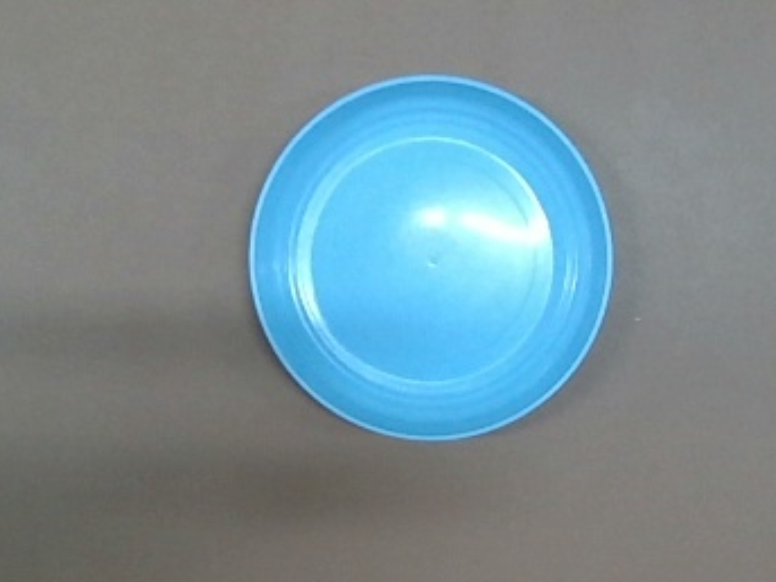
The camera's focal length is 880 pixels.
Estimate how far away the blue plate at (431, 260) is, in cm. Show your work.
Actual size ≈ 19.7 cm
Opposite edges: (431, 77), (431, 438)
Size in the image = 438 - 77 = 361 px
Distance from the camera = focal length * actual size / size in the image = 880 * 19.7 / 361 = 48.0 cm
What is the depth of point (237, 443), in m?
0.513
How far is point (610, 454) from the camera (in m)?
0.514
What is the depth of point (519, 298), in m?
0.499
